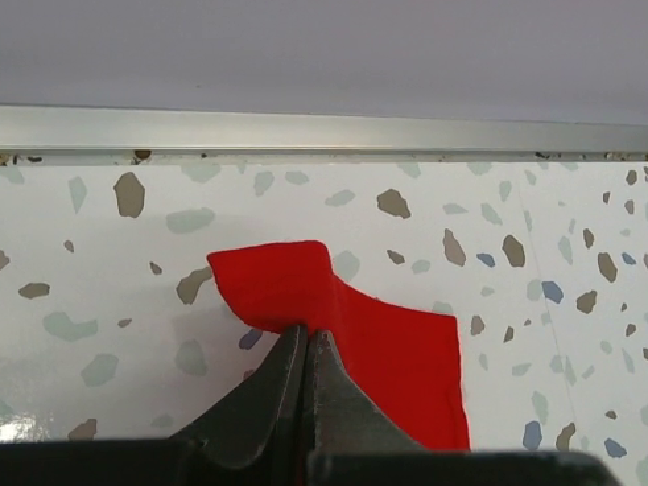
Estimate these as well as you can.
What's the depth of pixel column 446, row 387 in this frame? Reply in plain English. Its depth is about 0.247 m.
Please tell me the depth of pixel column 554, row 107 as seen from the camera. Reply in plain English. Maybe 0.329 m.
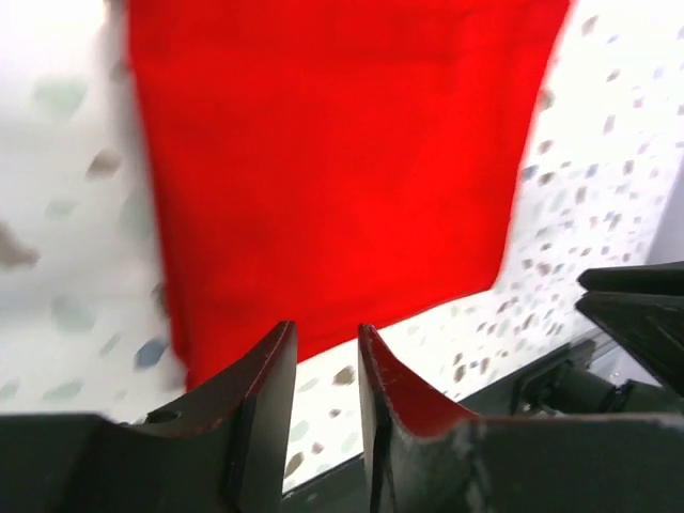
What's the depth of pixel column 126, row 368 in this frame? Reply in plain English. Its depth is about 0.184 m.
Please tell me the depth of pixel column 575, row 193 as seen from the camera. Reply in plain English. Maybe 0.407 m.
